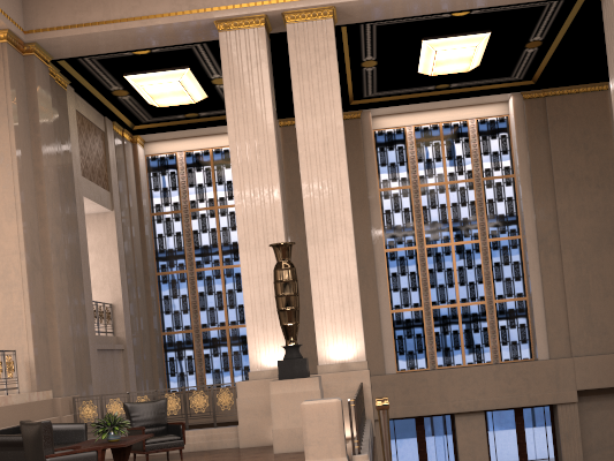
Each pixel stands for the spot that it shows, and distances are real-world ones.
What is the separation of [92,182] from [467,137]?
27.3 feet

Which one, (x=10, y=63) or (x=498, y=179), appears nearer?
(x=10, y=63)

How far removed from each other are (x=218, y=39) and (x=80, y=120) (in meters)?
3.72

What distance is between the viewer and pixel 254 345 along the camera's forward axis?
14938 mm

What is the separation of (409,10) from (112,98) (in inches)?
259

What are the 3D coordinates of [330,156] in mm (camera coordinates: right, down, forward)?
(340, -1083, 15185)

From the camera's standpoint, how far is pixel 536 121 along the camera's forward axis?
859 inches

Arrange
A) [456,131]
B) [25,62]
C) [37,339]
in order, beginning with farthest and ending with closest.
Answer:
[456,131], [25,62], [37,339]

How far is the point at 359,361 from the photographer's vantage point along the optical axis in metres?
14.8

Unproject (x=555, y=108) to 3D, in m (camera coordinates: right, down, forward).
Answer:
(5.23, -2.53, 21.79)

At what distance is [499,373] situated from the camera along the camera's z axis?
20885 millimetres

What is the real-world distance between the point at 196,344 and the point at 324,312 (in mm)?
8025

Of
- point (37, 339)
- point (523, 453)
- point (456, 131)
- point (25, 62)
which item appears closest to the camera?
point (37, 339)

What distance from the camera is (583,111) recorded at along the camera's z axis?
21729 millimetres

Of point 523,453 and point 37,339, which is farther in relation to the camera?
point 523,453

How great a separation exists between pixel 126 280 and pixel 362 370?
7515 mm

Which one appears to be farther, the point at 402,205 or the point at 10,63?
the point at 402,205

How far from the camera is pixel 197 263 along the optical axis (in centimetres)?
2259

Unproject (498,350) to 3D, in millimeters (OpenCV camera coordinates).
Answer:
(4144, 2613, 21897)

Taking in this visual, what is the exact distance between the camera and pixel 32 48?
51.5 feet

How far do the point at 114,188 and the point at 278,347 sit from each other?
6981mm

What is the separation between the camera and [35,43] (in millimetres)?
15632

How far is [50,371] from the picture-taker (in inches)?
593
